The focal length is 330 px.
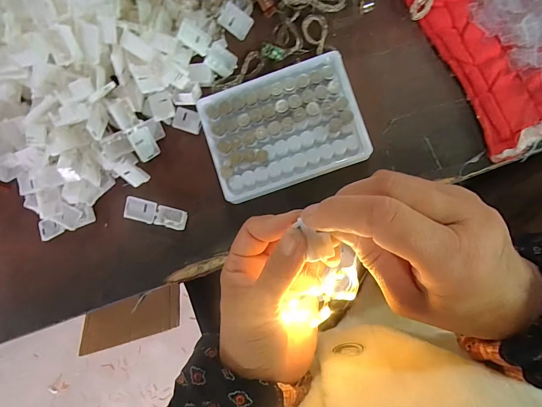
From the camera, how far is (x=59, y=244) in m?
0.318

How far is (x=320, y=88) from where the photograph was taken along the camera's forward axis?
11.29 inches

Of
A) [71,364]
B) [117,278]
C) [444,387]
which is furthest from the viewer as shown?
[71,364]

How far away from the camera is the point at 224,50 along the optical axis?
12.16 inches

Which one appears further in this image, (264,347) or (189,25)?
(189,25)

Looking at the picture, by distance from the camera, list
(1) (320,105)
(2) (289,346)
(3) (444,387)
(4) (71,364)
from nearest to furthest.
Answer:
(3) (444,387), (2) (289,346), (1) (320,105), (4) (71,364)

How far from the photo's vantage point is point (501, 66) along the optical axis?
0.290 meters

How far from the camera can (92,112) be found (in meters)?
0.284

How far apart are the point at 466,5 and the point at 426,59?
0.052 m

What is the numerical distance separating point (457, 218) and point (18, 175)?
0.353 m

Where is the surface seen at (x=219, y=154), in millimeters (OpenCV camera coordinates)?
(-45, -43, 292)

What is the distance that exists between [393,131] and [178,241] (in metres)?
0.222

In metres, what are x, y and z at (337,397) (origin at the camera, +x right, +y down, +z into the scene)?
(0.041, 0.118, 0.194)

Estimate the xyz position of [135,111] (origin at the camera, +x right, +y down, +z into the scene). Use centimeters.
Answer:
(-12.2, -8.3, 30.2)

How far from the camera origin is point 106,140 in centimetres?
29.7

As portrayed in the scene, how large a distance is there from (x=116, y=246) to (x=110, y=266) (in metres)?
0.021

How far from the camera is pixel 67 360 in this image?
1.056 m

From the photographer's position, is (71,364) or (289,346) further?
(71,364)

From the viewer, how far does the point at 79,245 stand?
1.046 feet

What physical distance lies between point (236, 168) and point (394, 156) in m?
0.141

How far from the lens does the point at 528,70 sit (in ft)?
0.944

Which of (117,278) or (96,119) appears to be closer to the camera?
(96,119)

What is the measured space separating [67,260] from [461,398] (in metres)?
0.338
